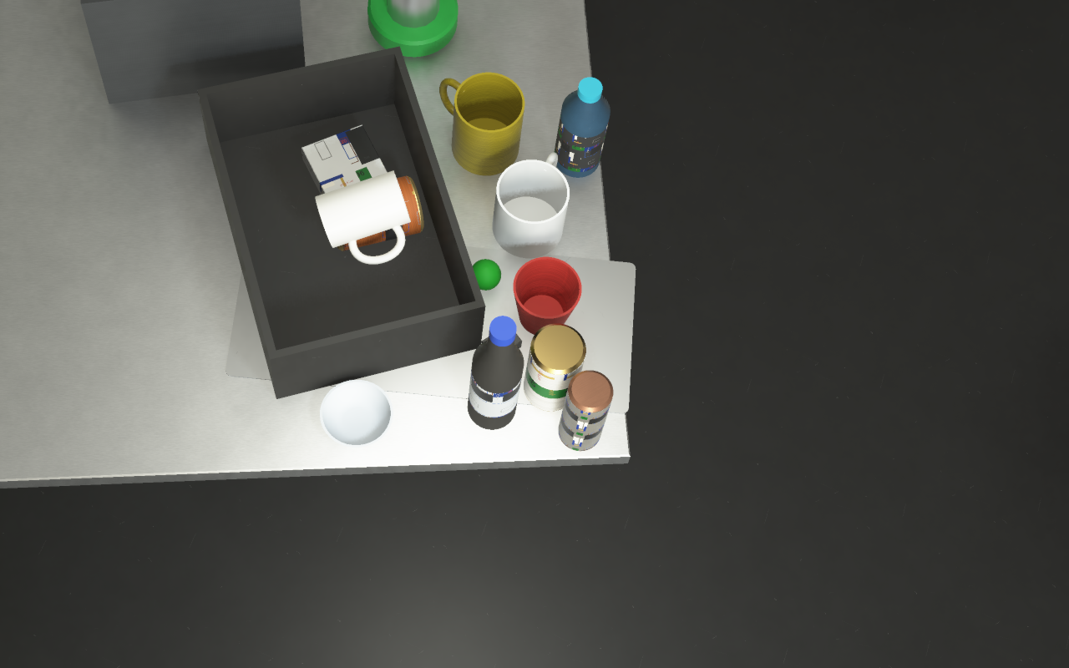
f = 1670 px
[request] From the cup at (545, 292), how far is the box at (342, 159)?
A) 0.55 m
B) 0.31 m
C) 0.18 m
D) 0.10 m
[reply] B
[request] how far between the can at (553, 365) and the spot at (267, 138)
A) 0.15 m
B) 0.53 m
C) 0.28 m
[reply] B
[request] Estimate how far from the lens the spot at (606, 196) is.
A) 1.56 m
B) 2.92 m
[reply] B
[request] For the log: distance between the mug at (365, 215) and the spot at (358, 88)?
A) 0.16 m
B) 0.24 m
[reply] B
